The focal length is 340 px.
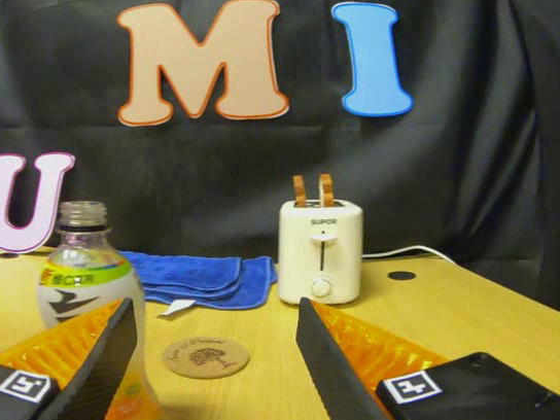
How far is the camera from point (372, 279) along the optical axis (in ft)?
2.058

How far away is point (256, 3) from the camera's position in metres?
0.608

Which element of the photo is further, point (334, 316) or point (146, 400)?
point (146, 400)

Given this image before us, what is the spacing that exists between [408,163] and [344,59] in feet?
1.002

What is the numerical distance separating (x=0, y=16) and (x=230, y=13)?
0.774m

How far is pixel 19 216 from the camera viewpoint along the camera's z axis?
0.706 meters

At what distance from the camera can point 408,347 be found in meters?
0.111

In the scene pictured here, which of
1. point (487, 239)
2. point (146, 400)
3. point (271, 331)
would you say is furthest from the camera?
point (487, 239)

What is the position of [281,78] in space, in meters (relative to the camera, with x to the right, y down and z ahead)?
(0.011, -0.321, 0.670)

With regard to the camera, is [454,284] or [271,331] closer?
[271,331]

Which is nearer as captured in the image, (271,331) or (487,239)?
(271,331)

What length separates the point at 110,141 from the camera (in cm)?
68.6

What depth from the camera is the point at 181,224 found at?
0.755m

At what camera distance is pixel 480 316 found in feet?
1.346

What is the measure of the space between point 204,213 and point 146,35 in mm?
485

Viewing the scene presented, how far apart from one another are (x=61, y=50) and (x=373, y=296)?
3.106 ft

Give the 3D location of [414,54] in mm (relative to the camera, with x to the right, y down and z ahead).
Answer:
(346, -407, 678)

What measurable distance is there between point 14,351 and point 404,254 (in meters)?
0.791

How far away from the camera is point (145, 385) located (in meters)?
0.183

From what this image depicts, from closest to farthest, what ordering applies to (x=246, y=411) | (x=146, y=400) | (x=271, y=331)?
(x=146, y=400)
(x=246, y=411)
(x=271, y=331)

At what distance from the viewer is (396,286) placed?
0.580m

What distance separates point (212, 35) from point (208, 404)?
2.412ft

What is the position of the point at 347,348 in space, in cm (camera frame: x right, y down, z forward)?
(2.8, 6.1, 11.7)
